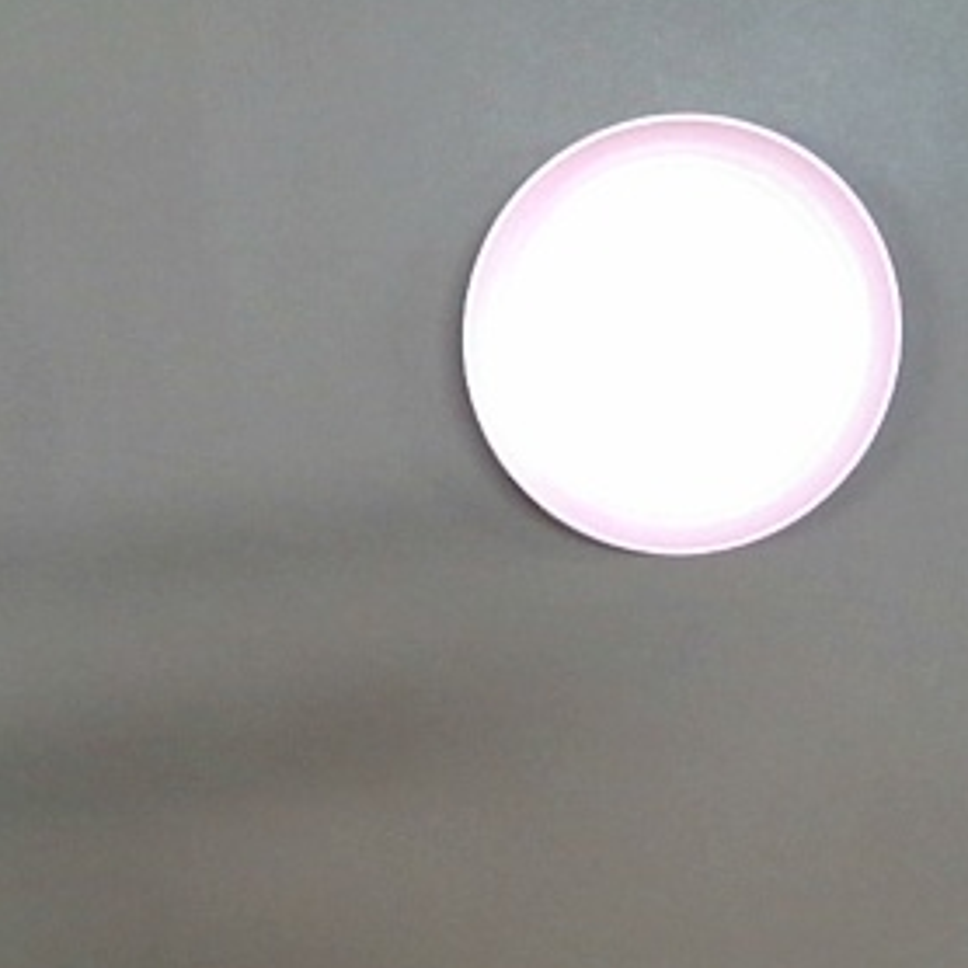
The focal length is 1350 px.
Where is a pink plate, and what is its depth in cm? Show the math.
Position in the image: (680, 297)
Edges: (464, 334), (900, 334)
Apparent size = 900 − 464 = 436 px
Physical size ≈ 19.6 cm
Distance from the camera = focal length × physical size ÷ apparent size = 1350 × 19.6 ÷ 436 = 60.7 cm
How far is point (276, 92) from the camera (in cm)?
61.7
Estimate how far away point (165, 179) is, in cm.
62.6
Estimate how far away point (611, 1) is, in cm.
60.5
